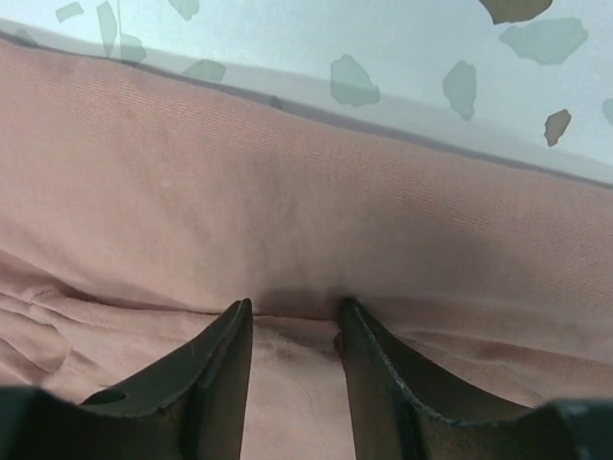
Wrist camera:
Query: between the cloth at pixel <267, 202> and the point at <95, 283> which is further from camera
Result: The point at <95, 283>.
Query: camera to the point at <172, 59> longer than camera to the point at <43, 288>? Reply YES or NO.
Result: NO.
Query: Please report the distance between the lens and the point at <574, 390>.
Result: 13.3 cm.
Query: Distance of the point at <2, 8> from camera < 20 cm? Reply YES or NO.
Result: YES.
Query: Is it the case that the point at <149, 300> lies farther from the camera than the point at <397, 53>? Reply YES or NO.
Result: YES.
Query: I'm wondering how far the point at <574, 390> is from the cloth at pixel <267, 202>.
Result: 10.6 cm.
